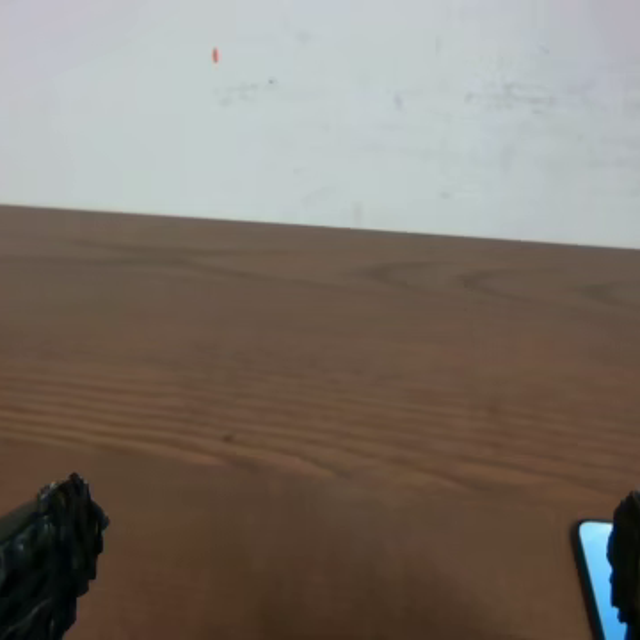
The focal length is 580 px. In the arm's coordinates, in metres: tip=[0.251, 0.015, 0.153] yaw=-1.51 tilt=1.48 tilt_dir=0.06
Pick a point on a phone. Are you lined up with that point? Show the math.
Phone: at (592, 530)
Going straight down, the gripper lands: below the picture
Gap right in the picture: about 0.125 m
Gap up in the picture: about 0.130 m
Picture right, in the arm's axes = (cos(yaw), sin(yaw)) = (cos(-1.51), sin(-1.51)) = (0.061, -0.998)
Picture up, in the arm's axes = (-sin(yaw), cos(yaw)) = (0.998, 0.061)
Move = gap right * picture right + gap up * picture up = 0.125 * (0.061, -0.998) + 0.130 * (0.998, 0.061) = (0.137, -0.117) m
Goal = tip + move = (0.251, 0.015) + (0.137, -0.117) = (0.388, -0.102) m
Distance to move = sqrt(0.137^2 + (-0.117)^2) = 0.180 m
Lined up (within 0.02 m)? 0.180 >= 0.02, so no
